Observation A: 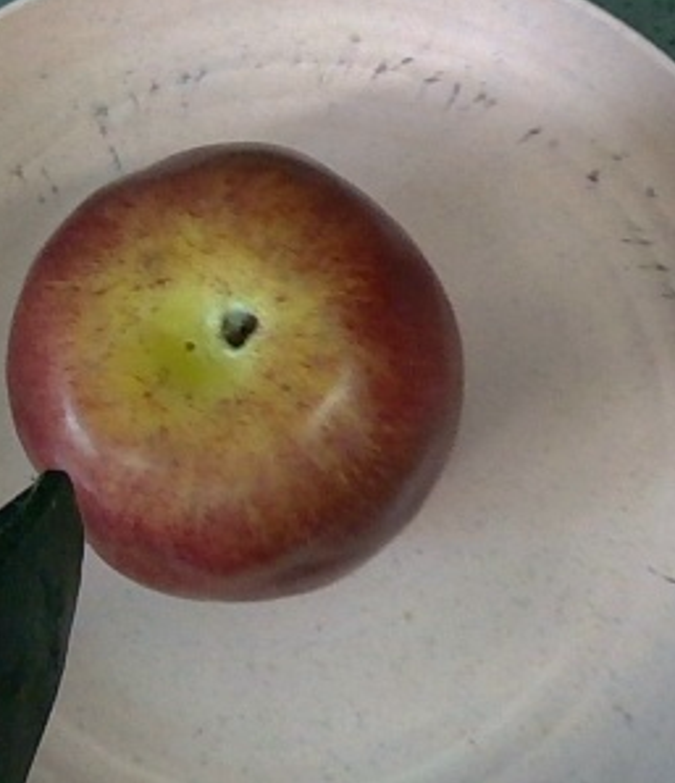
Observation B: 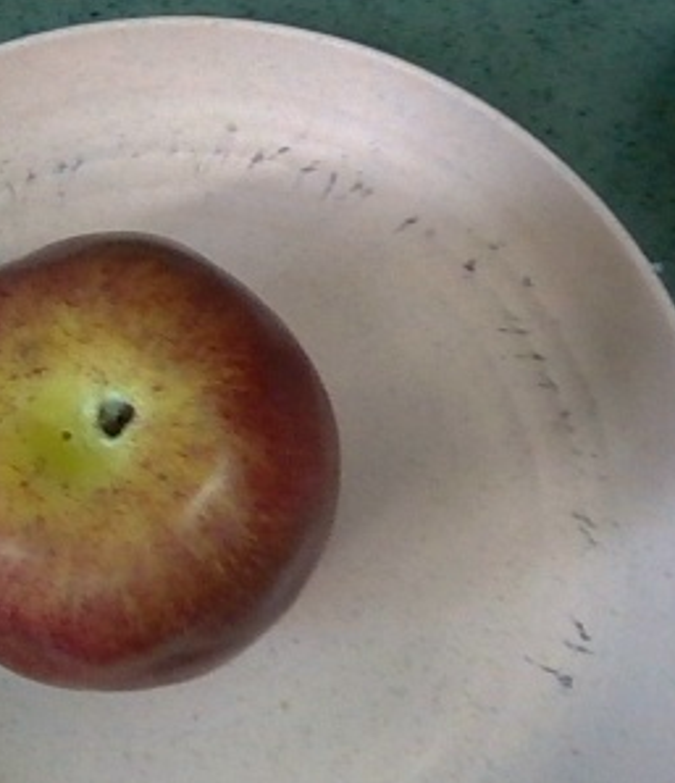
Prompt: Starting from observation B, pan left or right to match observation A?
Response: left

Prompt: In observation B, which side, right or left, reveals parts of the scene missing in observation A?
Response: right

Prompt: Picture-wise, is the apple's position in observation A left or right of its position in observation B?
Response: right

